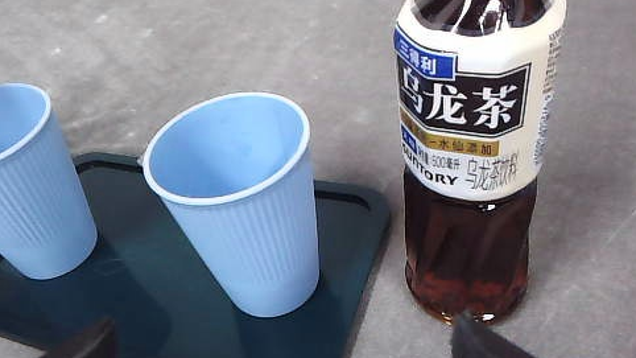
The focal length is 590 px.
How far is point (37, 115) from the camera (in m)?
0.358
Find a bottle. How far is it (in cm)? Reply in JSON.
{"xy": [477, 36], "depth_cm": 19.6}
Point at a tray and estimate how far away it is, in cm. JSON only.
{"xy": [184, 337], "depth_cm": 33.6}
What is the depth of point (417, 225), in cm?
27.5
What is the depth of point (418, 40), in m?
0.204
